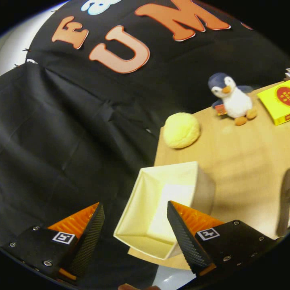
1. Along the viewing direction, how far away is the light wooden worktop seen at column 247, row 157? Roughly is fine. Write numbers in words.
Thirty-five centimetres
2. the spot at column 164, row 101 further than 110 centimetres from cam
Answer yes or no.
No
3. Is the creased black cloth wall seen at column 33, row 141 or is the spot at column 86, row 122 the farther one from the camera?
The spot at column 86, row 122
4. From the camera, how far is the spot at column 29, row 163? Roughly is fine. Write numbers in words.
Forty-eight centimetres
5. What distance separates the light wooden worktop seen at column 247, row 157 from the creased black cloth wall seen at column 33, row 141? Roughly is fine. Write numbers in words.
Ninety-seven centimetres
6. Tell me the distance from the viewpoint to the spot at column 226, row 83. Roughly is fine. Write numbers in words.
Thirty-four centimetres
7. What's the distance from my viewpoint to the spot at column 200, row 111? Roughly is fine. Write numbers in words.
Sixty-five centimetres
